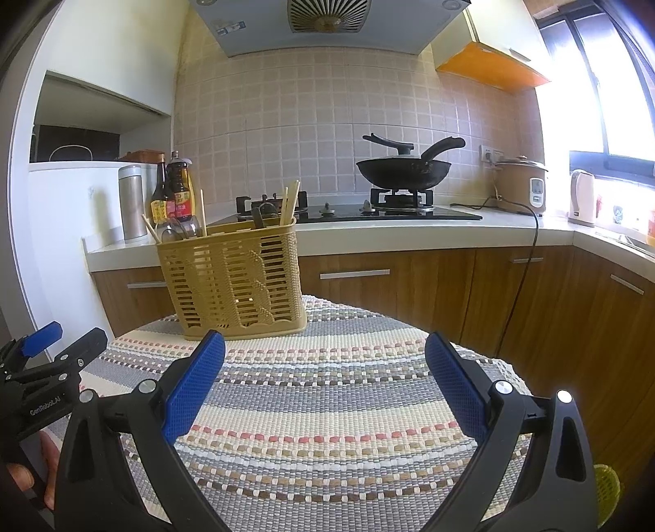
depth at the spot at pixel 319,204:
100 cm
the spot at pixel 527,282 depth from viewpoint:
56 cm
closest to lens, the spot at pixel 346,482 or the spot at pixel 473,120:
The spot at pixel 346,482
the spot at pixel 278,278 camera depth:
30 cm
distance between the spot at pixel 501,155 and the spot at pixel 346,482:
145 cm
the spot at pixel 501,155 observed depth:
100 cm
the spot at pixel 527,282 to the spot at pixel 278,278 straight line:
70 cm
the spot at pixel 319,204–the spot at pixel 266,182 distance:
24 cm
